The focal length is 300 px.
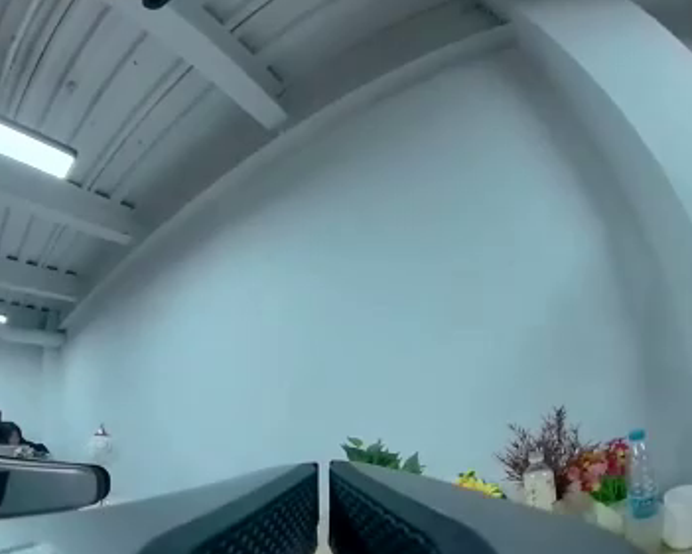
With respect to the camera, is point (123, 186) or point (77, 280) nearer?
point (123, 186)

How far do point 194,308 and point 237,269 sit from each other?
41.3cm

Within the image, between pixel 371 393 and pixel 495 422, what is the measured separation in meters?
0.463

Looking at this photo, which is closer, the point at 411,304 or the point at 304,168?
the point at 411,304

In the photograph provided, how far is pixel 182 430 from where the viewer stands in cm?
146.8

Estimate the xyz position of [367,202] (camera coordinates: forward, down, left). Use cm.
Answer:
(131.0, -33.0, -9.6)

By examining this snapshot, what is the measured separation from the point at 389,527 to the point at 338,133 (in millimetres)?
1640

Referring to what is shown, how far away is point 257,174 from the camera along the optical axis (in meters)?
1.694

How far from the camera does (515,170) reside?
1.042 meters

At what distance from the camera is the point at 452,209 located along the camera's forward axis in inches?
44.28

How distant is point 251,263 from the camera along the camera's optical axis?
1.541m

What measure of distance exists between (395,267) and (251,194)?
99.4 centimetres

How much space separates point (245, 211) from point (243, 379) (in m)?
0.941

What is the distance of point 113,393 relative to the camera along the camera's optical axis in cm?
196.1

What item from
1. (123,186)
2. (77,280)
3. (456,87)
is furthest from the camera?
(77,280)

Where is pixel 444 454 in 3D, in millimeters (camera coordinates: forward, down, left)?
(902, 608, -355)

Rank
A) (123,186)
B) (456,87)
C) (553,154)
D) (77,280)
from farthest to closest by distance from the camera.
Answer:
1. (77,280)
2. (123,186)
3. (456,87)
4. (553,154)

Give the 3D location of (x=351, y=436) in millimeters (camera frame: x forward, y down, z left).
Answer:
(1066, 627, -30)

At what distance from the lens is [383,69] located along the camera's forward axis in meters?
1.330

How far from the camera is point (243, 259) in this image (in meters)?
1.577

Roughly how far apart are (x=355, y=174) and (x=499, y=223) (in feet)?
2.212

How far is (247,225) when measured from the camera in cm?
162.9
